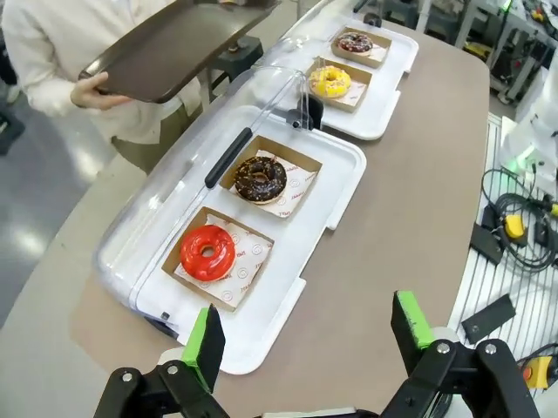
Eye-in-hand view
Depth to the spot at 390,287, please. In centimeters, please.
About 48.9 centimeters.
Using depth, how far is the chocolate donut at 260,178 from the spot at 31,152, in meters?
About 2.245 meters.
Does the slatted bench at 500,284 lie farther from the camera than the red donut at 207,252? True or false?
True.
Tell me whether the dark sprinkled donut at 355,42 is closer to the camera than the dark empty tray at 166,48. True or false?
False.
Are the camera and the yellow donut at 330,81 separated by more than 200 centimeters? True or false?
False.
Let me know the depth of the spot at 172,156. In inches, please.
About 16.2 inches.
